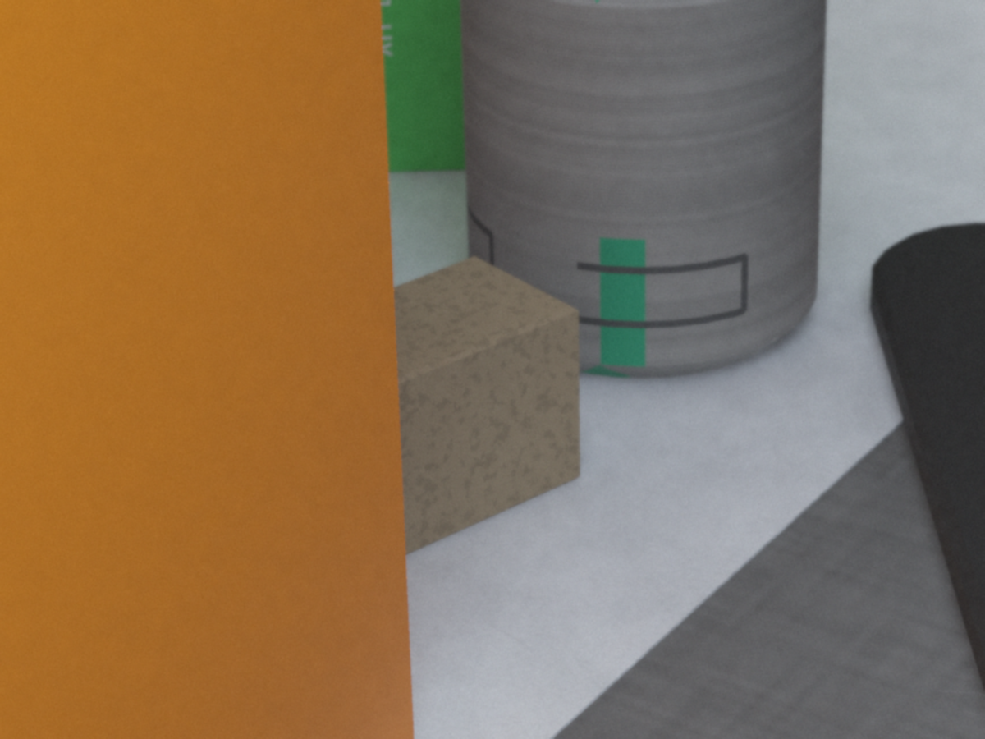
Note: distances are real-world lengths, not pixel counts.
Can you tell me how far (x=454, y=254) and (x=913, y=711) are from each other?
0.634 ft

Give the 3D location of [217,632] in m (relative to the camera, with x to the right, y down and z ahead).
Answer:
(-0.038, 0.036, 0.392)

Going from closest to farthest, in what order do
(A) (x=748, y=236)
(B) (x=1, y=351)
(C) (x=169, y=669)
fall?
(B) (x=1, y=351) → (C) (x=169, y=669) → (A) (x=748, y=236)

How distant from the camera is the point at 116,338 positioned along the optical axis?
0.351 meters

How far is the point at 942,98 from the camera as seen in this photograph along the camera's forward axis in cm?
70.3

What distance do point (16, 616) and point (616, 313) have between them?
0.244 metres

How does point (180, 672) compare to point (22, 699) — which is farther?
point (180, 672)

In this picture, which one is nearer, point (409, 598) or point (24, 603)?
point (24, 603)

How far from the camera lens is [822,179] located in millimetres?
663

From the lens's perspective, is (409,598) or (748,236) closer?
(409,598)

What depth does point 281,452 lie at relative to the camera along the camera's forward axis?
1.317 ft

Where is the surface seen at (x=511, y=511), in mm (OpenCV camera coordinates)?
(4, 27, 535)

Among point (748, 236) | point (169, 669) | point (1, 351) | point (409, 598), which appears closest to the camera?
point (1, 351)

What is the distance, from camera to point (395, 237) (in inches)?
25.24

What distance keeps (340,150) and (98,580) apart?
7.8 centimetres

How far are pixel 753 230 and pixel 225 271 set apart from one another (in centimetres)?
20.8

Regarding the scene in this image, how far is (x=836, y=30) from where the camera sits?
0.744 metres

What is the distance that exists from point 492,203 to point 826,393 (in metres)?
0.077

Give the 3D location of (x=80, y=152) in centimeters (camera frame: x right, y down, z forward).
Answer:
(-4.8, -2.6, 33.6)

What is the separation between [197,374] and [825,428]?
0.214m

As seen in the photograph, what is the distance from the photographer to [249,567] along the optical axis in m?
0.398

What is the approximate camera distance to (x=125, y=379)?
35.5 cm

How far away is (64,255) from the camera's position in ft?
1.103
